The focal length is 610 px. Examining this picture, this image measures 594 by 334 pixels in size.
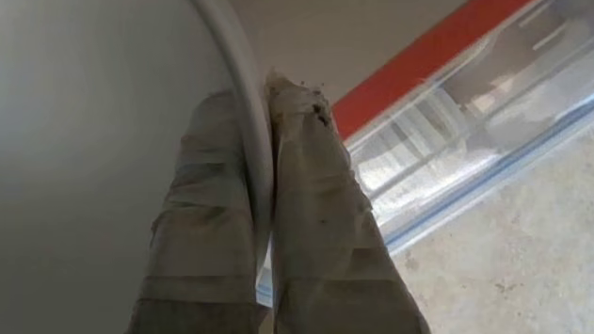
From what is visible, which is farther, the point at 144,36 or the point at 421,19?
the point at 421,19

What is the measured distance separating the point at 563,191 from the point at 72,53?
595 millimetres

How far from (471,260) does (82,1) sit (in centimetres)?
60.2

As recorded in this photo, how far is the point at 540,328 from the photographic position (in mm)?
673

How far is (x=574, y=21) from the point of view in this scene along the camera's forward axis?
332 millimetres

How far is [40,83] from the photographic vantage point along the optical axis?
15.0cm

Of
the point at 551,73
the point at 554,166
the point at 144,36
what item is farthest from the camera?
the point at 554,166

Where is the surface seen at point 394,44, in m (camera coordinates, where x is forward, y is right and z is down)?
(0.168, 0.026, -0.033)

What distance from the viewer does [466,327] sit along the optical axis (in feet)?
2.264

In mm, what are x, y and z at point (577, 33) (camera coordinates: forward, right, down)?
(332, 142, -69)

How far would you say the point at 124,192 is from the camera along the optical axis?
0.154 m

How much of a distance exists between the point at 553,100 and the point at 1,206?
284 millimetres

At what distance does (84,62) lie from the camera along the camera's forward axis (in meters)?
0.147

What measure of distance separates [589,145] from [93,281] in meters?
0.594

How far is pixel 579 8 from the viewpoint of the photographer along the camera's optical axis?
32.9 cm

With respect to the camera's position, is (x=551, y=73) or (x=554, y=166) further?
(x=554, y=166)

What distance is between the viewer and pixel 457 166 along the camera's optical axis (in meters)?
0.356

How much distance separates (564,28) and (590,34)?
1.3 centimetres

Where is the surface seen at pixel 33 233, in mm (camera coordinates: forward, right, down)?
(153, -69, 18)

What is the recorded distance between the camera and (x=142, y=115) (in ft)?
0.487

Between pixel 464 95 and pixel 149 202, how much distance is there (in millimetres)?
251

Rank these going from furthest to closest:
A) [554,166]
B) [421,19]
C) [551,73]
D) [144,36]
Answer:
[554,166] → [551,73] → [421,19] → [144,36]
